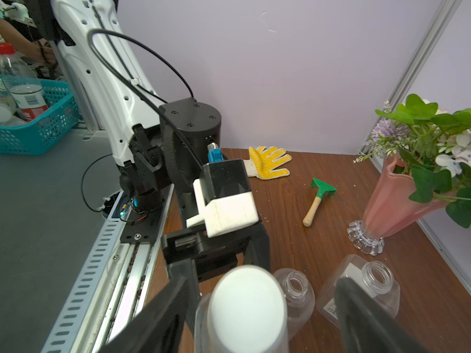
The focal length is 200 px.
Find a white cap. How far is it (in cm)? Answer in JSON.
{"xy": [248, 310], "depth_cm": 9.0}
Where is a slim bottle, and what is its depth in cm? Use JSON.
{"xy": [23, 87], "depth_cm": 57.5}
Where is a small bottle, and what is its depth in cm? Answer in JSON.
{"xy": [298, 291], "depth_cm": 27.2}
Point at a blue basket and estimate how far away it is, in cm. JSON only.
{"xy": [29, 138], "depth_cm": 55.3}
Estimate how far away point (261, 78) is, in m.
0.635
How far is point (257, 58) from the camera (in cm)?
60.1
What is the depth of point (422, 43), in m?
0.608
